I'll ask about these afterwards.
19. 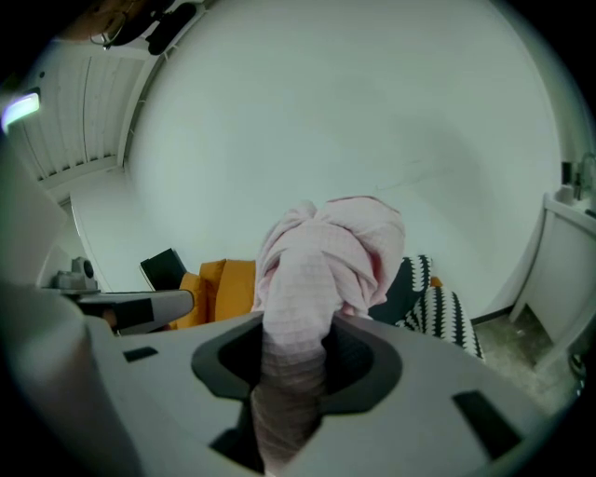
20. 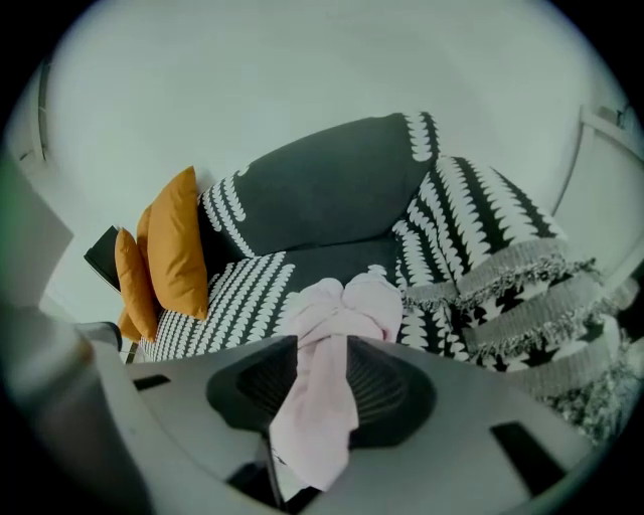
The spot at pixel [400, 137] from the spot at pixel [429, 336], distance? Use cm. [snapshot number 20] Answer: Close to 41.0cm.
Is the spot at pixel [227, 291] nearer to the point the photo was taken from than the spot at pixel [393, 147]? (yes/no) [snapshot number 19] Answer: No
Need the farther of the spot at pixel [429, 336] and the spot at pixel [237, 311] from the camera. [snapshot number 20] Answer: The spot at pixel [237, 311], it's more distant.
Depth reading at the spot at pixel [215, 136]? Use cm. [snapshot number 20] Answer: Approximately 34.3cm.
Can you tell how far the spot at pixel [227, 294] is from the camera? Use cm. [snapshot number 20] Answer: That's 46.5cm.
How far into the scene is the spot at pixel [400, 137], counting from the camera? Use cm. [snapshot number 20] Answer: Roughly 26.7cm from the viewpoint.
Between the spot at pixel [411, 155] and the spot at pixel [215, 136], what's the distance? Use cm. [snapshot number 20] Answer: Roughly 56.6cm in a straight line.
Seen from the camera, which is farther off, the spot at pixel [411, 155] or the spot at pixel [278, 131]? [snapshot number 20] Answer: I'd go with the spot at pixel [278, 131].
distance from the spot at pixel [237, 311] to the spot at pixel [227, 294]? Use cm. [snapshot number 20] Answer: Best guess: 11.5cm.
